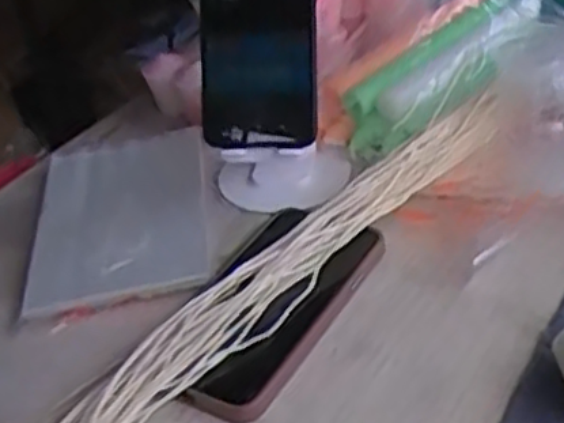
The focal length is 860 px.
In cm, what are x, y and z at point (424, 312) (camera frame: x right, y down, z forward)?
(8.2, 5.8, 49.6)

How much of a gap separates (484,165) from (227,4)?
19.9 centimetres

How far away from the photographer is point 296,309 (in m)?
0.496

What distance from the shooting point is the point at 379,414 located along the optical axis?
17.25 inches

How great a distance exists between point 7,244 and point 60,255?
0.058 meters

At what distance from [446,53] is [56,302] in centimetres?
33.1

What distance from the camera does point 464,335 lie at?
0.476 meters

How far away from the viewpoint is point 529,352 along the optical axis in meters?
0.459

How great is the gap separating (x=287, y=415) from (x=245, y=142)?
0.181 m

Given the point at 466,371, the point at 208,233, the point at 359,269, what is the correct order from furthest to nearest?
the point at 208,233 → the point at 359,269 → the point at 466,371

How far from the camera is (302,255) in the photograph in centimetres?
50.9

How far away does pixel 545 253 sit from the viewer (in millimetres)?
513

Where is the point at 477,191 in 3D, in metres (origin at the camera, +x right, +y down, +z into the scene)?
(0.128, -0.013, 0.559)

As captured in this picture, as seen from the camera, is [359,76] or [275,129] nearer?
[275,129]

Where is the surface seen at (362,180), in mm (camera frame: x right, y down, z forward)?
(51, -20, 544)

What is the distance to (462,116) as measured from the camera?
58.3cm

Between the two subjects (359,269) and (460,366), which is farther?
(359,269)

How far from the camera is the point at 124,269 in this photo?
54.6 centimetres

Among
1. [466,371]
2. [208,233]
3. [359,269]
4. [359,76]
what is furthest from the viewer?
[359,76]

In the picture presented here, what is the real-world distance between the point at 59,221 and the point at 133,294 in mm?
95

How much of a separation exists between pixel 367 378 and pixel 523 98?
233 mm

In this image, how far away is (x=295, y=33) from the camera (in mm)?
543

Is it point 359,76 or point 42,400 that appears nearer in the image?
point 42,400
